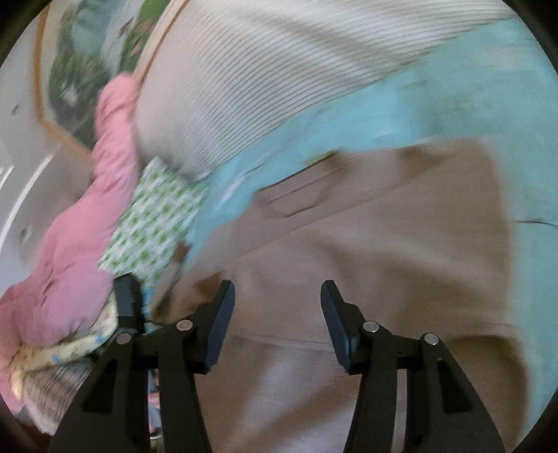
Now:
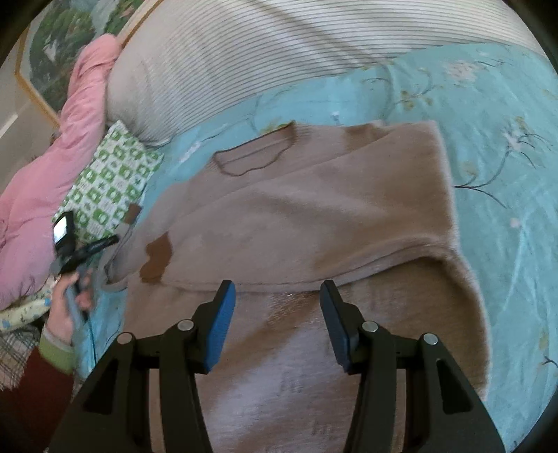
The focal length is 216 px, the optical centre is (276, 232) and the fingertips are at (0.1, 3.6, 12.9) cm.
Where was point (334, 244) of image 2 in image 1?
[390, 299]
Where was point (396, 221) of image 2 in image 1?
[453, 271]
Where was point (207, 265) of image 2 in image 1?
[261, 315]
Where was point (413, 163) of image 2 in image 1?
[470, 196]
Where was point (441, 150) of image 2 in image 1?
[502, 176]
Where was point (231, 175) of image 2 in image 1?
[279, 215]
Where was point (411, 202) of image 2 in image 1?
[470, 246]
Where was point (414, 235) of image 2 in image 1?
[472, 292]
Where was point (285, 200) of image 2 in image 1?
[337, 245]
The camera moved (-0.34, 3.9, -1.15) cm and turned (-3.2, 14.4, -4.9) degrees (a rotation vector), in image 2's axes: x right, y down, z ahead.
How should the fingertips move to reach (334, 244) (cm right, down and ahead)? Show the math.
In image 1: (390, 299)
Lens distortion: too large to triangulate
Estimated depth ~ 17.2 cm
Right of the camera = (x - centre x) * depth / focal length = (334 - 276) * 17.2 / 216 = 4.6 cm
Down from the camera = (y - centre y) * depth / focal length = (244 - 232) * 17.2 / 216 = 1.0 cm
Offset = (right, down, depth) - fingertips = (4.6, 1.0, 17.2) - (0.1, 3.6, 12.9) = (4.5, -2.6, 4.3) cm
If I closed now, would that point be between the fingertips? no
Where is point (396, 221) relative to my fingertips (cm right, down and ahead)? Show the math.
In image 1: (453, 271)
Lens distortion: too large to triangulate
Estimated depth ~ 15.2 cm
Right of the camera ~ 9.5 cm
Down from the camera ~ -0.9 cm
Offset = (right, down, depth) - fingertips = (9.5, -0.9, 15.2) - (0.1, 3.6, 12.9) = (9.4, -4.5, 2.3) cm
If I closed now, would that point be between the fingertips? no
